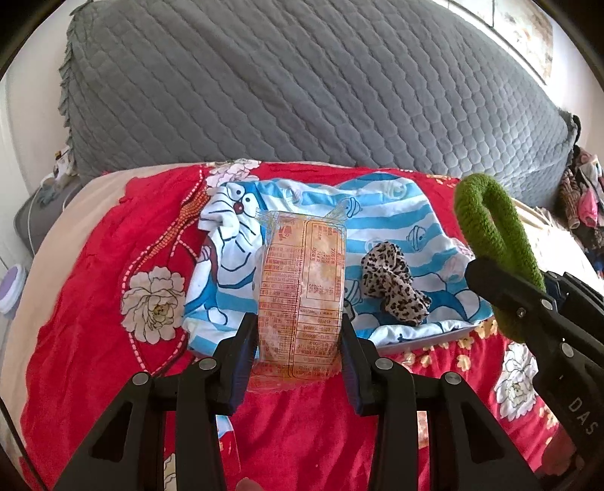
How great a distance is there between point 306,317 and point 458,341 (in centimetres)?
23.3

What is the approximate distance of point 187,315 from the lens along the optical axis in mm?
181

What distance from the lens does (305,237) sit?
11.1cm

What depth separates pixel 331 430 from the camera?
16.1cm

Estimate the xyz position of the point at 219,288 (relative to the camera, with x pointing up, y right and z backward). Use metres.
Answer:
(-0.032, -0.086, -0.241)

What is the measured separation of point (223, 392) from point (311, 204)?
0.290 m

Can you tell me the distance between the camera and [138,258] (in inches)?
9.73

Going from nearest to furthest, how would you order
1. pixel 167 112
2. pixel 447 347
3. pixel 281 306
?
pixel 281 306 → pixel 447 347 → pixel 167 112

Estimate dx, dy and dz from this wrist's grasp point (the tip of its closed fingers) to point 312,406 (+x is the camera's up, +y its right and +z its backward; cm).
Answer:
(-9.6, 1.2, -4.6)

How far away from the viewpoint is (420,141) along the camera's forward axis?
19.63 inches

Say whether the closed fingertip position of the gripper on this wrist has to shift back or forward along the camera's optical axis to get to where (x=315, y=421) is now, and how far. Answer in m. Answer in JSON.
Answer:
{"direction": "forward", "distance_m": 0.037}

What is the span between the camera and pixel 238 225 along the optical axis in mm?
267

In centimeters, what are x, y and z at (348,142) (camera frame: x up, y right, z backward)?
(27.2, 11.5, -49.3)

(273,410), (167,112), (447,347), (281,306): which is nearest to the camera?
(281,306)

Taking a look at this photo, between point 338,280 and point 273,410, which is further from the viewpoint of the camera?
point 273,410

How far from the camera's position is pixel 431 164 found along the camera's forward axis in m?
0.538

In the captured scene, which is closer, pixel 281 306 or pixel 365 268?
pixel 281 306

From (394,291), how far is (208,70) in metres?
0.532

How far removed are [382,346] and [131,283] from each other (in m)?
0.275

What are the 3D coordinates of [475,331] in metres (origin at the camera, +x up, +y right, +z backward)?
(-0.089, 0.217, -0.216)

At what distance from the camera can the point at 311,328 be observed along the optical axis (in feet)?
0.314

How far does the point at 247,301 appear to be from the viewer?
0.242 m

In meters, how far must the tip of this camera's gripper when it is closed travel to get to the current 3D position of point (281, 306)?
0.036

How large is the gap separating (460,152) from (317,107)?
44.6cm

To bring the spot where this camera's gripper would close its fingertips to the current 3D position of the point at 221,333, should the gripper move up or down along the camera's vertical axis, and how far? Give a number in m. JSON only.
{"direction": "down", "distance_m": 0.025}

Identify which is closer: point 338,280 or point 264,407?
point 338,280

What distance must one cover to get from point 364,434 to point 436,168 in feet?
2.164
